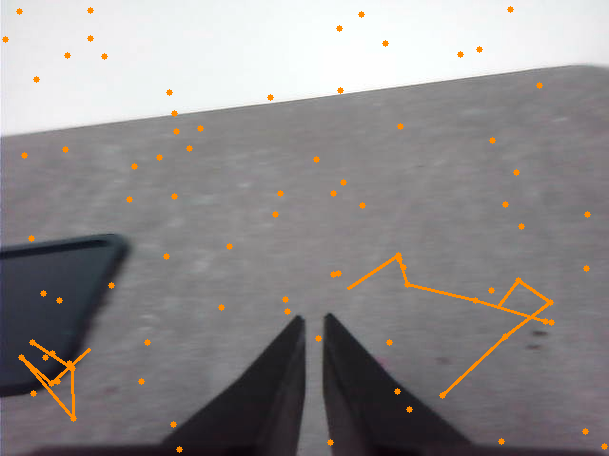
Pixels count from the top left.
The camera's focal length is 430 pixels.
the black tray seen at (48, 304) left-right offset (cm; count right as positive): -19.9
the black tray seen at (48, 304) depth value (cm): 32.5
